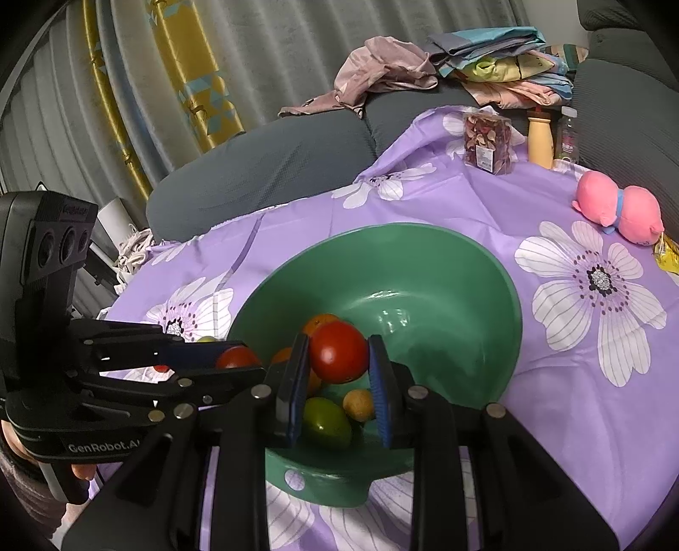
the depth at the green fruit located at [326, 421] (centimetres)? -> 15.7 centimetres or so.
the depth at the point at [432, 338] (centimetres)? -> 21.0 centimetres or so.
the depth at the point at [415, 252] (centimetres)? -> 22.5 centimetres or so.
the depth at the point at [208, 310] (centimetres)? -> 31.6 centimetres or so.
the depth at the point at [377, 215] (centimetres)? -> 38.8 centimetres or so.
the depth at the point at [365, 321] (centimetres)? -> 24.7 centimetres or so.
